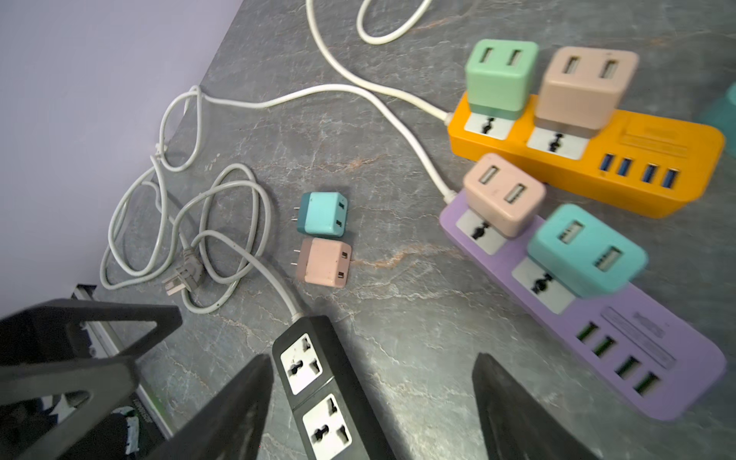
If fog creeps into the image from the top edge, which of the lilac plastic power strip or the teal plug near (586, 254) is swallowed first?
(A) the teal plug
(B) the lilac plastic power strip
A
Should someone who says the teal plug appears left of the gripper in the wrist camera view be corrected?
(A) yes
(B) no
A
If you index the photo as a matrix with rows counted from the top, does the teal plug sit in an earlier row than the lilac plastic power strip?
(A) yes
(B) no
A
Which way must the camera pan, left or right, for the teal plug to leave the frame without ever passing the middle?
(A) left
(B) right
A
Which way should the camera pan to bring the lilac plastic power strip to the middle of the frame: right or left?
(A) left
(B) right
B
